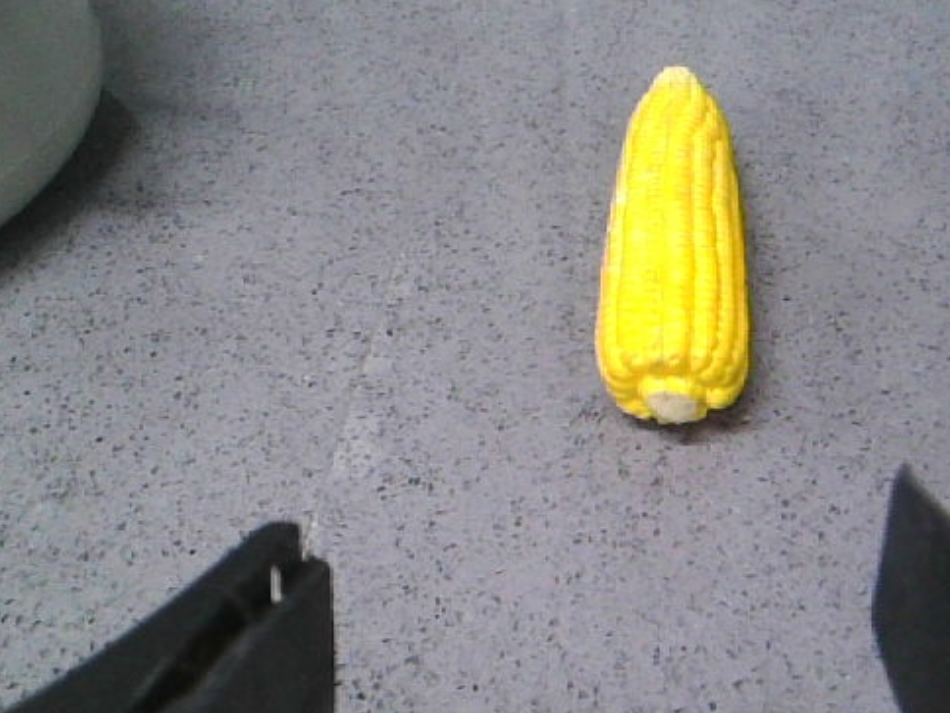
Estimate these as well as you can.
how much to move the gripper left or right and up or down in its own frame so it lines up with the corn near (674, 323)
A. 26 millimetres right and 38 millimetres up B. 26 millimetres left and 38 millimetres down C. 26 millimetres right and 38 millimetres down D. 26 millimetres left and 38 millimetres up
C

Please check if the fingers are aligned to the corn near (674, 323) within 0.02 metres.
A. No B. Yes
A

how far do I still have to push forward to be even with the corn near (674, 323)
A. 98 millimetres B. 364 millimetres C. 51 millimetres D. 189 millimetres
D

